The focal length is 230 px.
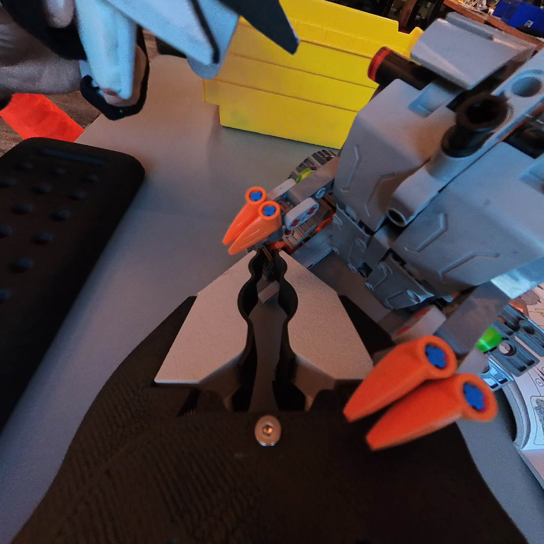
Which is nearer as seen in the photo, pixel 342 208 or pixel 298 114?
pixel 342 208

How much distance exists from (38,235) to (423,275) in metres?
0.223

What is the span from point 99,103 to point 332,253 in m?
0.204

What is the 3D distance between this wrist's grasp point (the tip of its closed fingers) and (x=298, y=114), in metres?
0.220

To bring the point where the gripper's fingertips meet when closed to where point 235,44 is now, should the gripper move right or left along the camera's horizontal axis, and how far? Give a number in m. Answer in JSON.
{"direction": "left", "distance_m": 0.034}

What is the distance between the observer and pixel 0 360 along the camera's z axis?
0.380 ft

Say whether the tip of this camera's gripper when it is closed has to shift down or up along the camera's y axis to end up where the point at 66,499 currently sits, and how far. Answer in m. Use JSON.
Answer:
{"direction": "down", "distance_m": 0.057}

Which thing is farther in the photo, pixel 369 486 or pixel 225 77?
pixel 225 77

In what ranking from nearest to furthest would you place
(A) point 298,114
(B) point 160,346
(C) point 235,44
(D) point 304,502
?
(D) point 304,502, (B) point 160,346, (C) point 235,44, (A) point 298,114

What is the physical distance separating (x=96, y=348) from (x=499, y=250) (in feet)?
0.630

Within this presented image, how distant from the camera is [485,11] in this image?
207.3 centimetres

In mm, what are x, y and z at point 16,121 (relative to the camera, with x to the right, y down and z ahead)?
(-921, -543, 821)

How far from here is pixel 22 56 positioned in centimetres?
16.0

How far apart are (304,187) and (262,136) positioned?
25.5cm

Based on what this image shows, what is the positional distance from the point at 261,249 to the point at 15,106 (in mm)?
1237

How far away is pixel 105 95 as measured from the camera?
0.444ft

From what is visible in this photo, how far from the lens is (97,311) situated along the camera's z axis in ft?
0.502

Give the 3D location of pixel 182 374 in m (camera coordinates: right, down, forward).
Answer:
(-0.026, 0.029, 0.066)

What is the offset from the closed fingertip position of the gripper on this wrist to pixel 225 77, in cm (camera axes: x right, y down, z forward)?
(-4.8, -19.7, 9.4)

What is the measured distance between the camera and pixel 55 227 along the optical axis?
0.517ft

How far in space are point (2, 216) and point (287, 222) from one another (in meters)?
0.194

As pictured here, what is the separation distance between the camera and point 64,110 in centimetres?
138.3

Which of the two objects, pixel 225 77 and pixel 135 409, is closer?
pixel 135 409

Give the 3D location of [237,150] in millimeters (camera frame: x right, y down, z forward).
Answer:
(-42, -147, 277)

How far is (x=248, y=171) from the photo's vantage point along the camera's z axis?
0.853 ft

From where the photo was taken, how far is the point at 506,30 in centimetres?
159.6

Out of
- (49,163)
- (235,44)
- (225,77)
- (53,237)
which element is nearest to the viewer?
(53,237)
